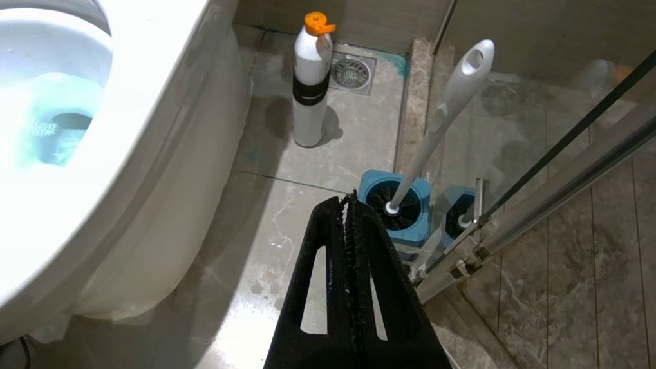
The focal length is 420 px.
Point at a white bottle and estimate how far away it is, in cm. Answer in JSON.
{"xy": [313, 46], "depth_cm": 59.5}
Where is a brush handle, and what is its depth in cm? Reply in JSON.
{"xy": [472, 68], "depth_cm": 34.4}
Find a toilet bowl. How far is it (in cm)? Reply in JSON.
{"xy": [69, 100], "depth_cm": 53.6}
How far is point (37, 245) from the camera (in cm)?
30.2
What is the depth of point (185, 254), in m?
0.65
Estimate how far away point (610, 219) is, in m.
0.76
